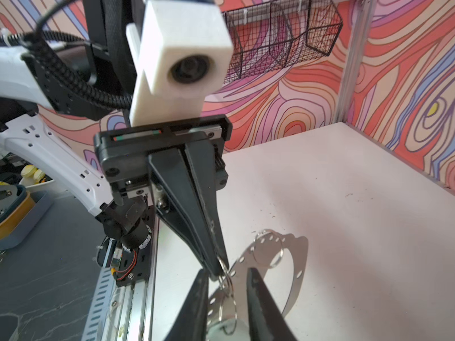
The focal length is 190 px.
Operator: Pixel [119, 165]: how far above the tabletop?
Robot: 13.3 inches
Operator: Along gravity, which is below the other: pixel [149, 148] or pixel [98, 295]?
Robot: Pixel [98, 295]
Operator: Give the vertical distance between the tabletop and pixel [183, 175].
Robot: 12.8 inches
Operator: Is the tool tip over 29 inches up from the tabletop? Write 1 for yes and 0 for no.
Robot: 0
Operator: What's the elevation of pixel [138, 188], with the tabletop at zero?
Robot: 11.7 inches
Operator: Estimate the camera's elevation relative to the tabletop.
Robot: 15.8 inches
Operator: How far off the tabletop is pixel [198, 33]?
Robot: 15.5 inches
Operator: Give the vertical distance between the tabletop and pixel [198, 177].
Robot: 12.7 inches
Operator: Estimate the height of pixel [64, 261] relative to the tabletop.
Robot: 0.0 inches
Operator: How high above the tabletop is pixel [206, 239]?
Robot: 11.9 inches
